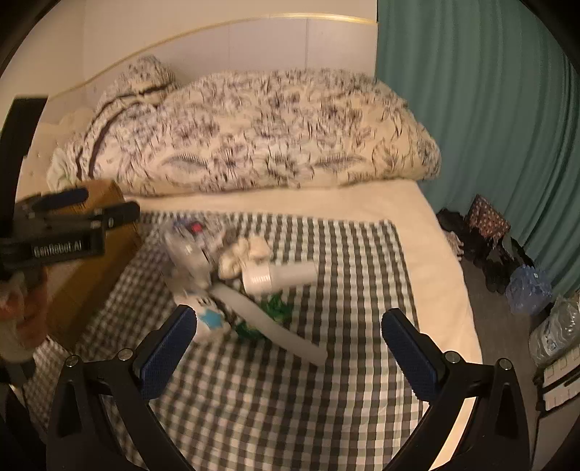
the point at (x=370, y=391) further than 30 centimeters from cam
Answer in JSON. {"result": false}
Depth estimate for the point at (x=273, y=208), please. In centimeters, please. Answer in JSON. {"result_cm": 45.2}
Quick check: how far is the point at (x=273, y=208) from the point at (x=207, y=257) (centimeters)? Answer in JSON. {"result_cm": 23.3}
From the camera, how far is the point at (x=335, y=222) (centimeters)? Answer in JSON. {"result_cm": 40.0}
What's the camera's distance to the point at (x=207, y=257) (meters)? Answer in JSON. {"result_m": 0.244}
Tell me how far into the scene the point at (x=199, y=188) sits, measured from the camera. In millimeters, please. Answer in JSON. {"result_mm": 484}
